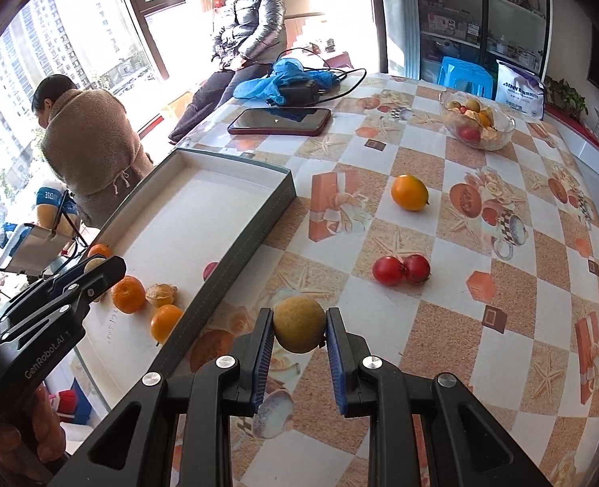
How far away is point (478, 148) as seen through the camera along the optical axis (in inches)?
10.28

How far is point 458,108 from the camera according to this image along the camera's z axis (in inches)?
10.78

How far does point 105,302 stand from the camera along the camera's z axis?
0.224 metres

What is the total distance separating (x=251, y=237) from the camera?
0.710 ft

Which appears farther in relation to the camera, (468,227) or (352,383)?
(468,227)

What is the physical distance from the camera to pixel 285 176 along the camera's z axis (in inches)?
8.96

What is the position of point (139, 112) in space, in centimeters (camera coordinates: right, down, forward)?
(-134.3, -111.5, 154.2)

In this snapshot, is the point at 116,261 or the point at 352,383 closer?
the point at 352,383

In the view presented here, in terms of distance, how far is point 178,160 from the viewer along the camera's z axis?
1.065 feet

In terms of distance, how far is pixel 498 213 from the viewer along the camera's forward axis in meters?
0.207

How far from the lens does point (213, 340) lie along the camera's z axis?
0.189 metres

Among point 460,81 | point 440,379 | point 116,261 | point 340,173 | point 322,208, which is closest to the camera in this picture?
point 440,379

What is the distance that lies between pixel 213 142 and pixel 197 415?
398mm

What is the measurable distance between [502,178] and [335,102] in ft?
0.973

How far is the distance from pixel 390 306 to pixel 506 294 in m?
0.117

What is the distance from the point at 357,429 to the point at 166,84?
2.013 meters

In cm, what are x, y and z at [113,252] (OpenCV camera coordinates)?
(-25.2, 1.0, 26.6)
